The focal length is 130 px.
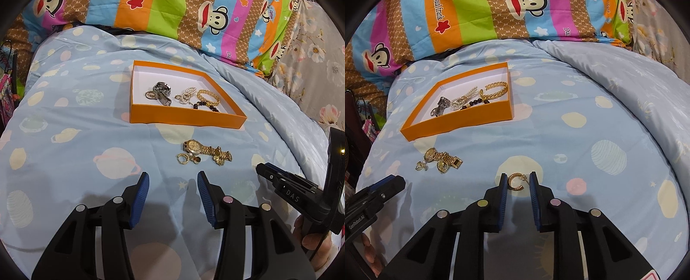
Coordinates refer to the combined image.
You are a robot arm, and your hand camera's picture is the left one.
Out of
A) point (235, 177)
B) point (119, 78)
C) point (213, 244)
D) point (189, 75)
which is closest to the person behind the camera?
point (213, 244)

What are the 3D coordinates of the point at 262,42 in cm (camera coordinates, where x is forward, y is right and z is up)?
(59.8, 65.3, 71.0)

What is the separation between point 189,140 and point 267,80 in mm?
1146

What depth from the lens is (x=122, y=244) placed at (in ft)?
0.142

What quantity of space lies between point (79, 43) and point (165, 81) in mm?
401

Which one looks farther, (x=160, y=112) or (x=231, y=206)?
(x=160, y=112)

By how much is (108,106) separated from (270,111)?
44.3 centimetres

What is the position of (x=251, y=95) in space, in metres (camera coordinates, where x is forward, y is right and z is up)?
(0.386, 0.276, 0.156)

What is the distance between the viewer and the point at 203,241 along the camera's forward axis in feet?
0.320

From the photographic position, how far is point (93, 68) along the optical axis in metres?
0.260

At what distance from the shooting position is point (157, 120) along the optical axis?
0.592 ft

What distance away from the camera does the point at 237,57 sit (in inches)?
24.76

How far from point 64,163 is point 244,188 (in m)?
0.222

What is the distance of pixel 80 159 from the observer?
0.118m

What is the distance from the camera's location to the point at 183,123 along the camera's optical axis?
0.196m

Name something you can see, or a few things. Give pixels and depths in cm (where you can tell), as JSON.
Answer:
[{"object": "striped monkey-print pillow", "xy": [172, 17]}, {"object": "floral cloth", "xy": [319, 54]}, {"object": "silver watch", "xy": [161, 91], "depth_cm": 23.5}, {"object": "gold watch", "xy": [207, 148], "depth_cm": 17.9}, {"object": "orange tray", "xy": [185, 117], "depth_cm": 18.7}, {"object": "gold bangle", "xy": [208, 98]}]

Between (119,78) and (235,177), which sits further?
(119,78)

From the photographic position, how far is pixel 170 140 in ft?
0.561
